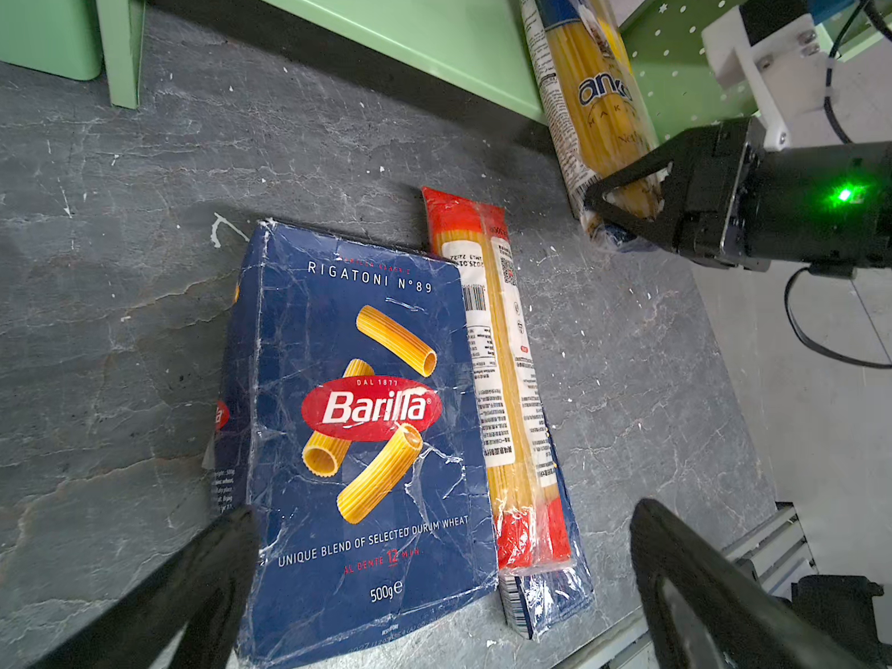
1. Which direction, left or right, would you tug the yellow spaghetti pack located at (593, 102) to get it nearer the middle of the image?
left
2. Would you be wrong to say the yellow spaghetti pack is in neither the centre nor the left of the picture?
no
